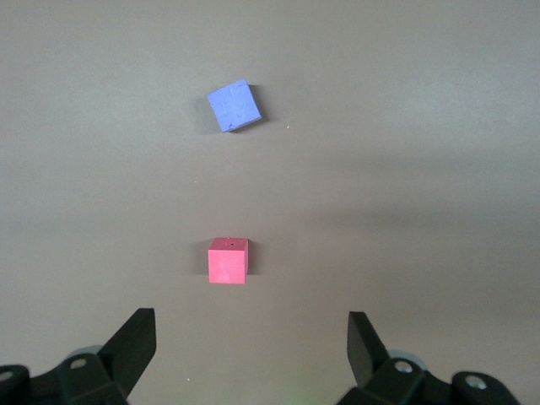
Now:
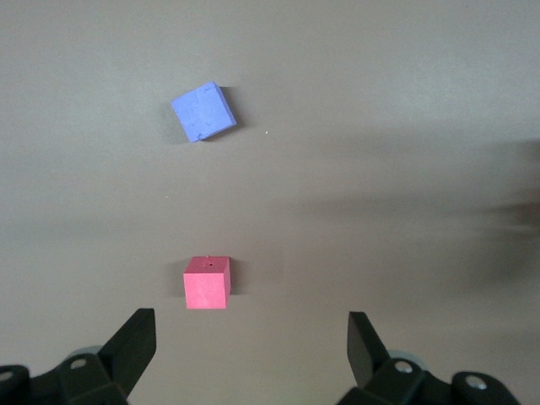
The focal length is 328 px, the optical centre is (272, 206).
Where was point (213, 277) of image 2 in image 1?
[234, 254]
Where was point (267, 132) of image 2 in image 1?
[288, 127]
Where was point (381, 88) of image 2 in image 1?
[392, 91]
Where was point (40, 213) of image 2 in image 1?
[81, 192]
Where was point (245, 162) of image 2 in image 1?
[267, 153]
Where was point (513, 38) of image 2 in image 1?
[511, 52]
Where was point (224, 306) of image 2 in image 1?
[242, 282]
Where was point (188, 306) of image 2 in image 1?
[210, 280]
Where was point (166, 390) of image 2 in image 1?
[182, 363]
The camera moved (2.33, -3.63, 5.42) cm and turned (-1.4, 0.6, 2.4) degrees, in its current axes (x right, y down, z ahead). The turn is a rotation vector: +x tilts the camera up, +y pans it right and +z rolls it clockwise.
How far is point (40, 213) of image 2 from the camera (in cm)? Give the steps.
Same point in image 1: (81, 192)
Lens distortion: small
Corrected for the turn = (81, 192) rotated by (1.4, -0.6, -2.4) degrees = (76, 192)
Parallax in x = 76 - 40 = 36 px
Pixels from centre = 76 - 272 = -196 px
Depth = (focal length × move right - pixels from centre × move ahead) / parallax = (328 × 2.33 - (-196) × 5.42) / 36 = (764.24 - (-1062.32)) / 36 = 1826.56 / 36 = 50.7 cm
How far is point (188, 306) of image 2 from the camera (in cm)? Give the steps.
Same point in image 1: (210, 280)
Lens distortion: small
Corrected for the turn = (210, 280) rotated by (1.4, -0.6, -2.4) degrees = (210, 274)
Parallax in y = 274 - 306 = -32 px
Pixels from centre = 274 - 206 = 68 px
Depth = (focal length × move down - pixels from centre × move ahead) / parallax = (328 × (-3.63) - 68 × 5.42) / (-32) = (-1190.64 - 368.56) / (-32) = -1559.2 / (-32) = 48.7 cm
